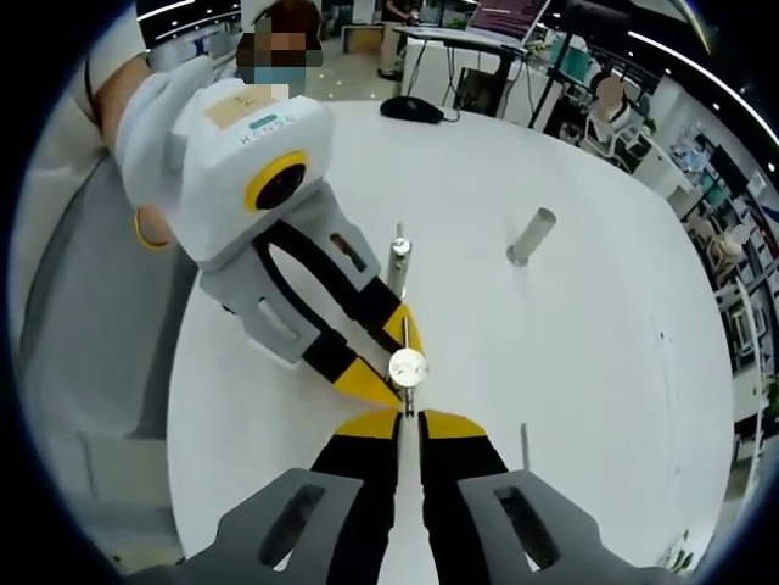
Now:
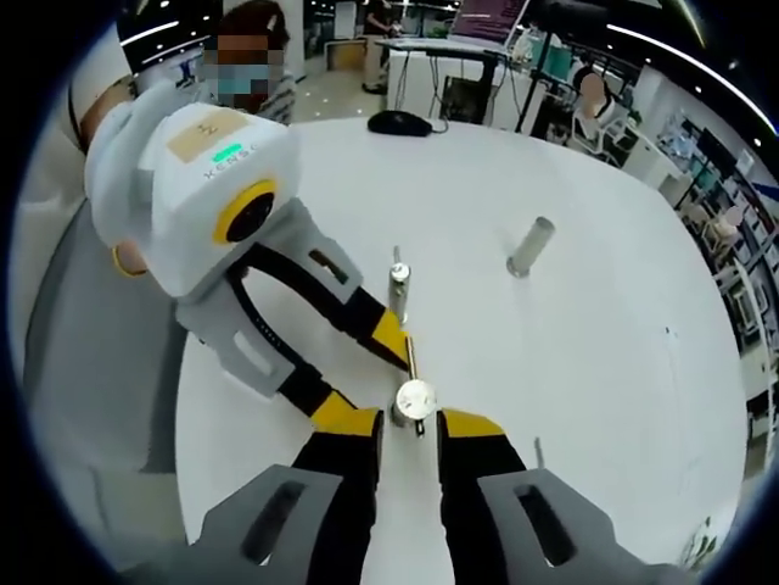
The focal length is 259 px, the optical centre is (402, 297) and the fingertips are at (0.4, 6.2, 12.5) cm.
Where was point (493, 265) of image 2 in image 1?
[494, 253]
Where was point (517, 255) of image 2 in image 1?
[518, 244]
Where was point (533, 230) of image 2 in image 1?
[534, 221]
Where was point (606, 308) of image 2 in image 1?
[602, 305]
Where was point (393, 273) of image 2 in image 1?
[395, 247]
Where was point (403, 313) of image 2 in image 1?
[402, 288]
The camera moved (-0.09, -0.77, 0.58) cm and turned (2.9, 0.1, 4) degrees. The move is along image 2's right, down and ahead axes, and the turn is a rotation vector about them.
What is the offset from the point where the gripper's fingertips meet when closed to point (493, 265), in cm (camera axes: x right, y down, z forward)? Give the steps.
In image 1: (494, 253)
Lens distortion: small
Without the rotation = (494, 253) rotated by (-2.9, -0.1, -4) degrees = (490, 260)
Shift in y = 260 - 265 = -5 px, too small to triangulate
Depth ≈ 24.1 cm
Right of the camera ≈ 8.9 cm
Down from the camera ≈ -3.2 cm
Offset = (right, down, depth) - fingertips = (8.9, -3.2, 24.1) - (0.4, 6.2, 12.5) = (8.5, -9.4, 11.6) cm
Between the fingers? no
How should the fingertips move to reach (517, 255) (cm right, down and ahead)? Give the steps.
In image 1: (518, 244)
Lens distortion: small
Without the rotation = (518, 244) rotated by (-2.9, -0.1, -4) degrees = (513, 250)
Shift in y = 250 - 255 = -5 px, too small to triangulate
Depth ≈ 22.5 cm
Right of the camera ≈ 10.9 cm
Down from the camera ≈ -4.0 cm
Offset = (right, down, depth) - fingertips = (10.9, -4.0, 22.5) - (0.4, 6.2, 12.5) = (10.5, -10.2, 10.0) cm
Between the fingers? no
